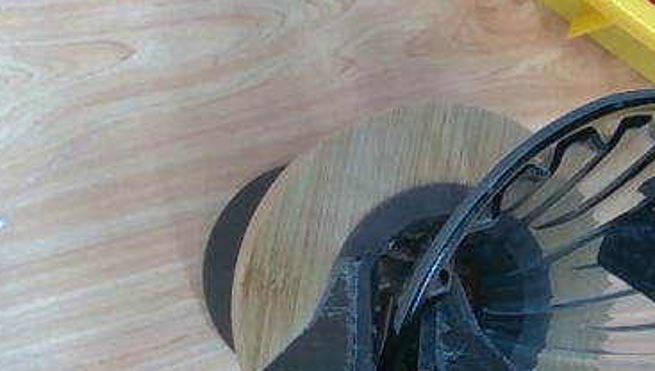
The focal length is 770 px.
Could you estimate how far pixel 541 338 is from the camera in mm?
187

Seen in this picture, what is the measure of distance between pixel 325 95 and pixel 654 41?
0.14 metres

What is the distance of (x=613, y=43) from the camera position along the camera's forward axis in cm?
35.2

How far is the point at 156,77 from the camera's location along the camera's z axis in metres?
0.31

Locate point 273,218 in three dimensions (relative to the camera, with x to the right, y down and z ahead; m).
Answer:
(-0.012, 0.008, 0.183)

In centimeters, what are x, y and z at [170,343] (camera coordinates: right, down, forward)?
(-6.1, 6.2, 31.2)

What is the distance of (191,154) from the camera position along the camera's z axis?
31.4 centimetres

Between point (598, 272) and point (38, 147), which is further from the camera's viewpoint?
point (38, 147)

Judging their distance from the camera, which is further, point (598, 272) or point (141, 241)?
point (141, 241)

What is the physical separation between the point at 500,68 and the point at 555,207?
7.55 inches

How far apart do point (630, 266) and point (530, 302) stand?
32mm

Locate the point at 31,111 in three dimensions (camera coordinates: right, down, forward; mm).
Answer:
(-109, -27, 297)

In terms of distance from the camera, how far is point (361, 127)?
183 mm

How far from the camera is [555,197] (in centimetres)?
17.1

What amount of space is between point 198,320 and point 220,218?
4.2 centimetres

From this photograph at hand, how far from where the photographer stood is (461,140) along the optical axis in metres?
0.19

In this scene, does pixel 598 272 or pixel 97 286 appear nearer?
pixel 598 272

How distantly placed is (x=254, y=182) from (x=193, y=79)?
48mm

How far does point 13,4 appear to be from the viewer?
0.29 m

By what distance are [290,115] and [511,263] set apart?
163mm

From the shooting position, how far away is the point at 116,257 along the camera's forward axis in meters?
0.31
